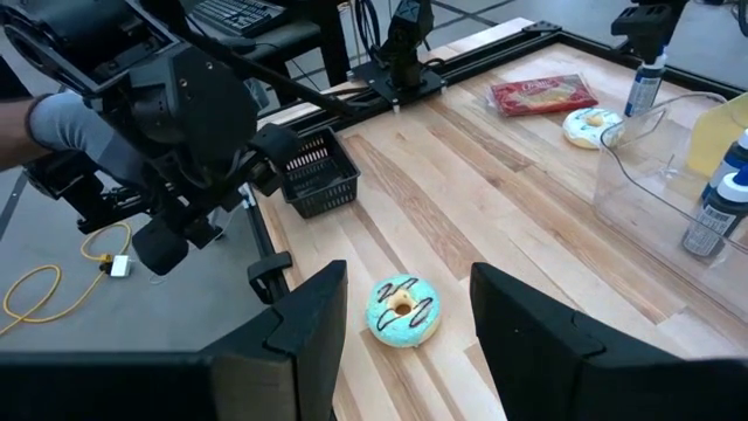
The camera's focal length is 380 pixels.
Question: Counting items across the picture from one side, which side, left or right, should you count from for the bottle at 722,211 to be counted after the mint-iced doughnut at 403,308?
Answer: left

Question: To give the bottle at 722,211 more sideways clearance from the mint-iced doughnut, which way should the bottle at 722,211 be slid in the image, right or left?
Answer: right

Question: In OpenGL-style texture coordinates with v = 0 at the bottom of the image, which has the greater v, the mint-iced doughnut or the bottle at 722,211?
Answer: the bottle

